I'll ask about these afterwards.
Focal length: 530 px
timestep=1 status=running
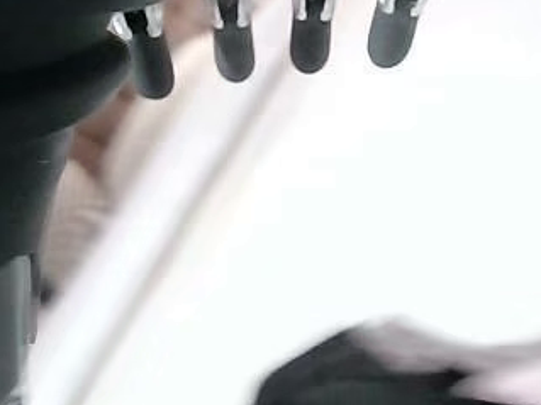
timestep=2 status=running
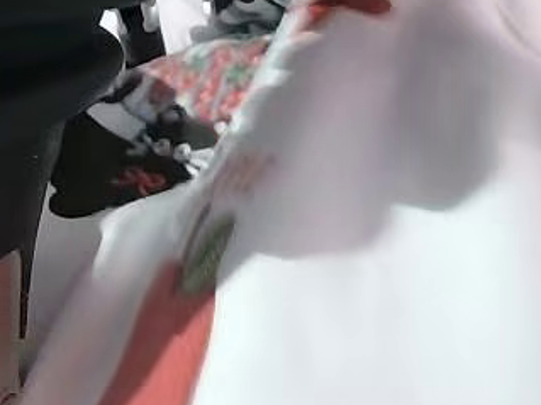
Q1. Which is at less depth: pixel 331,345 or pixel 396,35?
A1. Pixel 331,345

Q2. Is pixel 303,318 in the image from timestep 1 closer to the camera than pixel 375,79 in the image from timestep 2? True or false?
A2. False

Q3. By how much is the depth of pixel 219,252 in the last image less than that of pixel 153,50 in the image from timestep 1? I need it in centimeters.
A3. 7.1 cm

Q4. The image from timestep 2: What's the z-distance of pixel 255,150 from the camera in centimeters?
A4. 8.6 cm

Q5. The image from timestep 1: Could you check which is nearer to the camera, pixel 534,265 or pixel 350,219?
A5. Pixel 534,265

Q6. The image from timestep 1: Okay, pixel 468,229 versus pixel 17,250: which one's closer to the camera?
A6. Pixel 17,250

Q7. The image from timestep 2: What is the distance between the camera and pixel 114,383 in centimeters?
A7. 7.4 cm

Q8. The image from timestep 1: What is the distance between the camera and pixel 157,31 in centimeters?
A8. 14.7 cm

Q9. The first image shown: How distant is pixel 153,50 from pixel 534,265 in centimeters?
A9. 21.2 cm

